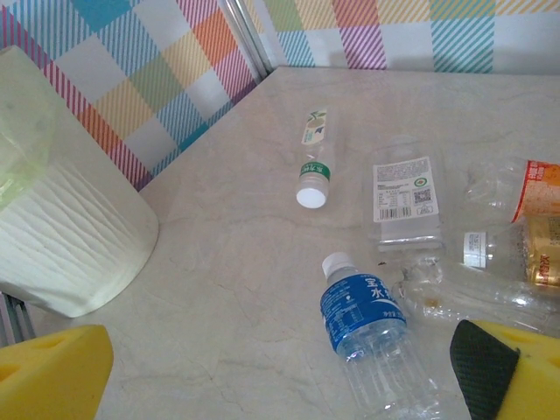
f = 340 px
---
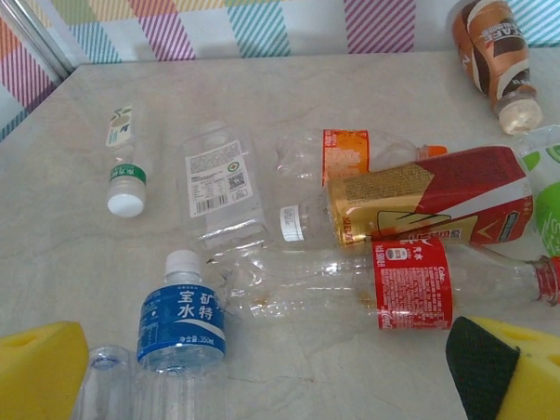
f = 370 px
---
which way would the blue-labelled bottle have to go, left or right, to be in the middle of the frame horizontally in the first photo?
left
